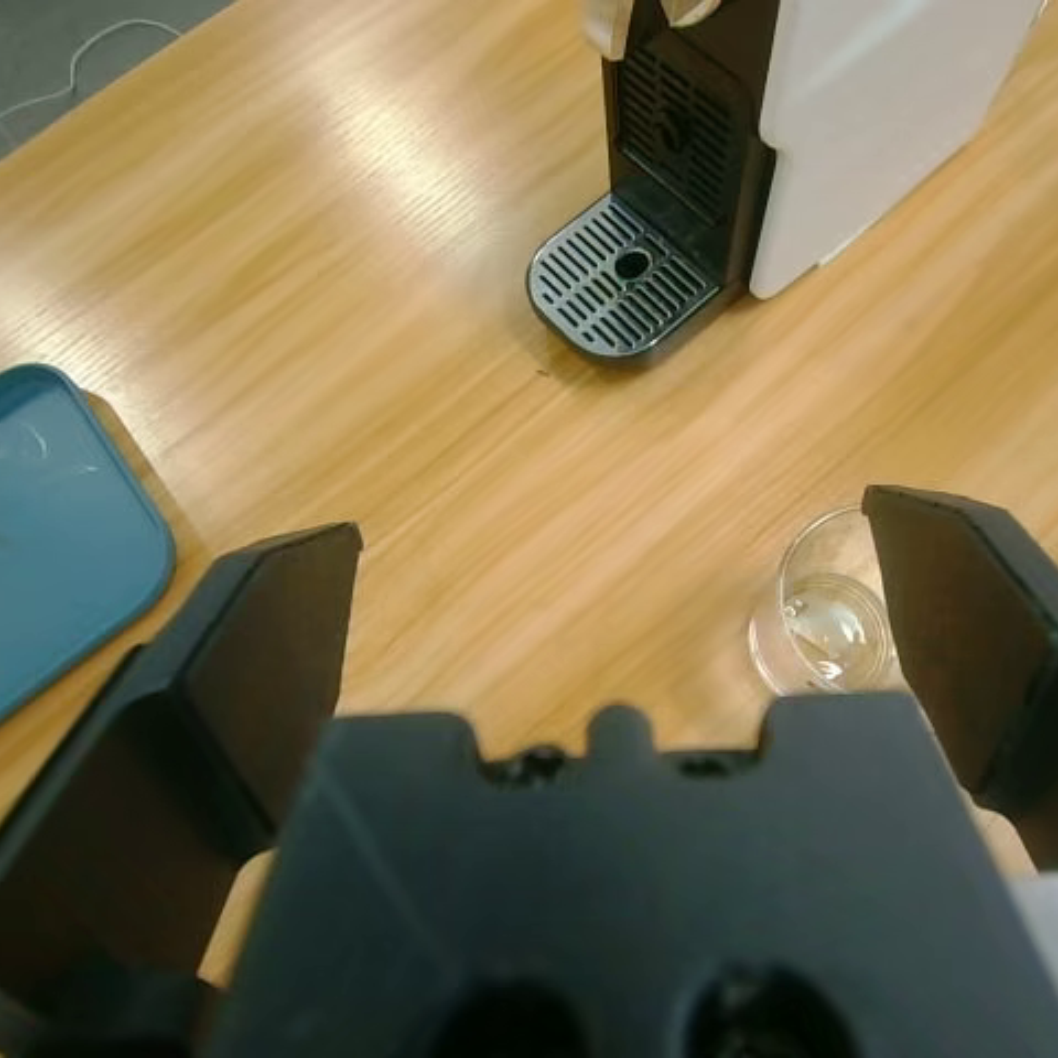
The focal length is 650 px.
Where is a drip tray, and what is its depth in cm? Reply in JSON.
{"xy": [611, 285], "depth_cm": 33.2}
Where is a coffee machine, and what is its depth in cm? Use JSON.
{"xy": [768, 122], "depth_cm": 23.7}
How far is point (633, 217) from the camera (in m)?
0.339
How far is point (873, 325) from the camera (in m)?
0.349
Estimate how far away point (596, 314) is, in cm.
32.7
